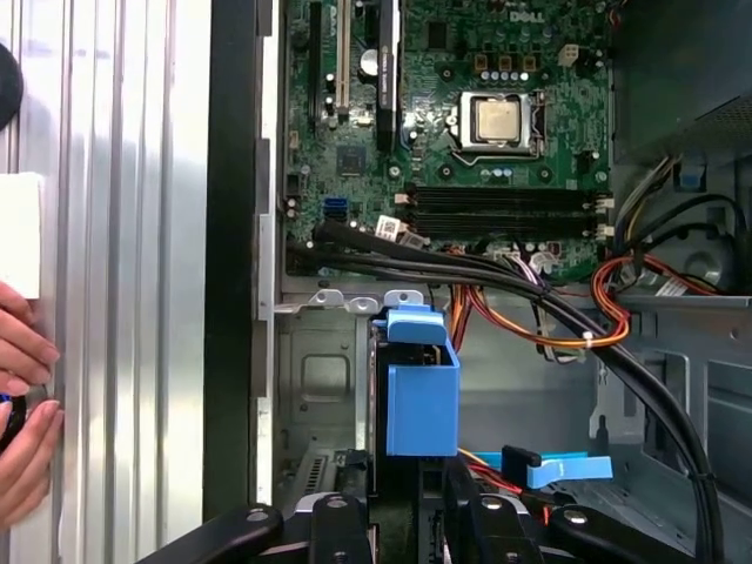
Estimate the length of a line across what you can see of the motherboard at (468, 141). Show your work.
Real span ≈ 24.6 cm
Opposite edges: (286, 141), (609, 141)
Apparent span = 609 − 286 = 323 px
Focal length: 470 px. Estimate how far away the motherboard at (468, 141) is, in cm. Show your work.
Distance from the camera = focal length × real span / apparent span = 470 × 24.6 / 323 = 35.8 cm
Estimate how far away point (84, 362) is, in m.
0.357
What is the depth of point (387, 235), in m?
0.280
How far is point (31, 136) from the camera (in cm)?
35.8
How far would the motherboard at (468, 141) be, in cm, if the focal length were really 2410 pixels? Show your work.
Distance from the camera = focal length × real span / apparent span = 2410 × 24.6 / 323 = 183.5 cm
